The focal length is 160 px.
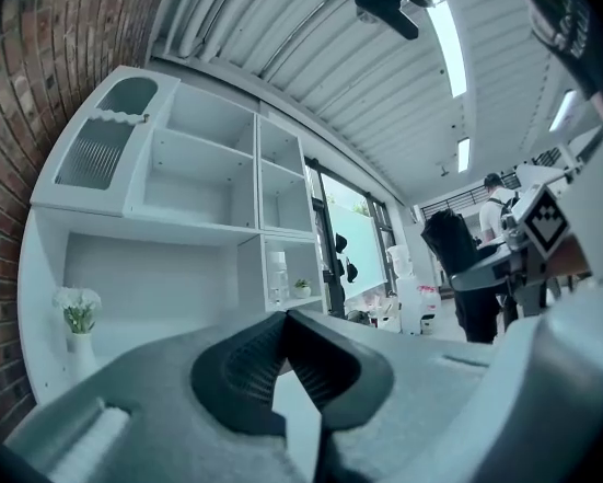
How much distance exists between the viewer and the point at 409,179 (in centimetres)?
330.2

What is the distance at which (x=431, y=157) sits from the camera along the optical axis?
2.51 metres

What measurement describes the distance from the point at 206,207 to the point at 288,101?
1446mm

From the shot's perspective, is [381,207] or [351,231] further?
[381,207]

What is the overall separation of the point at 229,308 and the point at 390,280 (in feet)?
9.92

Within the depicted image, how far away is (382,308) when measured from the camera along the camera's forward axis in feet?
6.54

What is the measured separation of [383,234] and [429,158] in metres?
1.78

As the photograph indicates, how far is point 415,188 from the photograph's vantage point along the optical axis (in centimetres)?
379.2

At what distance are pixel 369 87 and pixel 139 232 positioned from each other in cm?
224.2

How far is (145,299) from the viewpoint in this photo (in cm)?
44.4

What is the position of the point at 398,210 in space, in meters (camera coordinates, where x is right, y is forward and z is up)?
(2.302, 3.593, 0.695)

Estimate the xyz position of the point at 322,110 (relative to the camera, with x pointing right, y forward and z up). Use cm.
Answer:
(26.8, 158.7, 151.0)

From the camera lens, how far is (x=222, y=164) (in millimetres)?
592

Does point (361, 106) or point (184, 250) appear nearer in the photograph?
point (184, 250)

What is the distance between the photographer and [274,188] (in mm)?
850

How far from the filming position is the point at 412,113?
1.61 metres

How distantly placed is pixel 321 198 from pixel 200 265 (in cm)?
158.5

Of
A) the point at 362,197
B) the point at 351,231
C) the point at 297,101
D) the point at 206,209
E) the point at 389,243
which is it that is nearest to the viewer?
the point at 206,209

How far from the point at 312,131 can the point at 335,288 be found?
177.3 centimetres

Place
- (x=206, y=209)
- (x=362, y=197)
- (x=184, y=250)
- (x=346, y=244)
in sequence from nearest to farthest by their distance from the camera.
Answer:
(x=184, y=250) < (x=206, y=209) < (x=346, y=244) < (x=362, y=197)

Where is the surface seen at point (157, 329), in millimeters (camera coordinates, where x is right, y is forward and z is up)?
(-530, 450, -341)

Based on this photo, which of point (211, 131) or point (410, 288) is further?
point (410, 288)

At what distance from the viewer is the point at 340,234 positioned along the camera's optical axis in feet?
7.04
